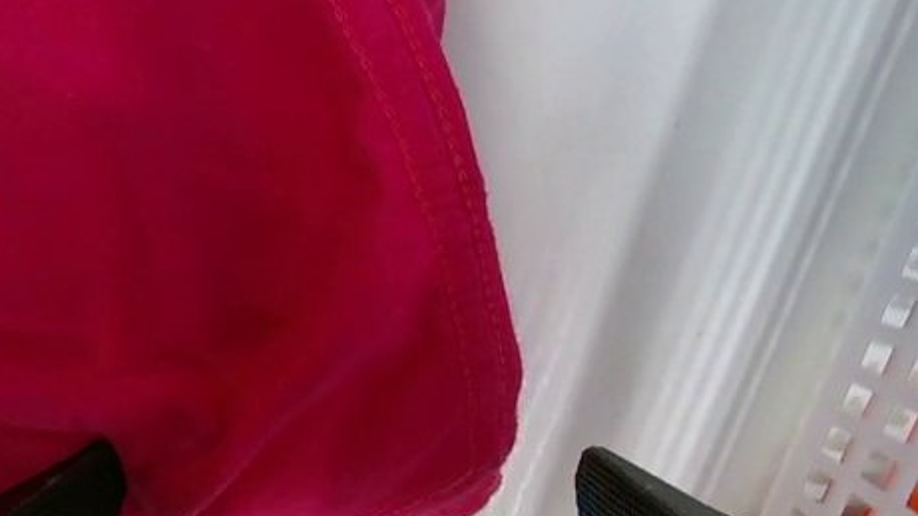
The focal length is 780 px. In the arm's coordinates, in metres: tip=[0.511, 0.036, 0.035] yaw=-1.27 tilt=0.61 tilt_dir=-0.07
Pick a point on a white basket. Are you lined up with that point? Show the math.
White basket: pixel (883, 483)
Where the gripper would land if it went straight down: (342, 457)
Error right in the picture ≈ 0.108 m
Error up in the picture ≈ -0.008 m
Picture right, in the arm's axes = (cos(yaw), sin(yaw)) = (cos(-1.27), sin(-1.27)) = (0.296, -0.955)
Picture up, in the arm's axes = (-sin(yaw), cos(yaw)) = (0.955, 0.296)
Move = error right × picture right + error up × picture up = 0.108 × (0.296, -0.955) + (-0.008) × (0.955, 0.296) = (0.024, -0.106) m
New position = tip + move = (0.511, 0.036) + (0.024, -0.106) = (0.535, -0.070) m
Distance to move = √(0.024² + (-0.106)²) = 0.109 m
Lined up (within 0.02 m)? 0.109 ≥ 0.02, so no
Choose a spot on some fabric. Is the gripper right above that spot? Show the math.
Fabric: pixel (108, 164)
Where the gripper would land if it went straight down: (342, 457)
Error right in the picture ≈ -0.038 m
Error up in the picture ≈ 0.055 m
Picture right, in the arm's axes = (cos(yaw), sin(yaw)) = (cos(-1.27), sin(-1.27)) = (0.296, -0.955)
Picture up, in the arm's axes = (-sin(yaw), cos(yaw)) = (0.955, 0.296)
Move = error right × picture right + error up × picture up = -0.038 × (0.296, -0.955) + 0.055 × (0.955, 0.296) = (0.041, 0.053) m
New position = tip + move = (0.511, 0.036) + (0.041, 0.053) = (0.552, 0.089) m
Distance to move = √(0.041² + 0.053²) = 0.067 m
Lined up (within 0.02 m)? 0.067 ≥ 0.02, so no
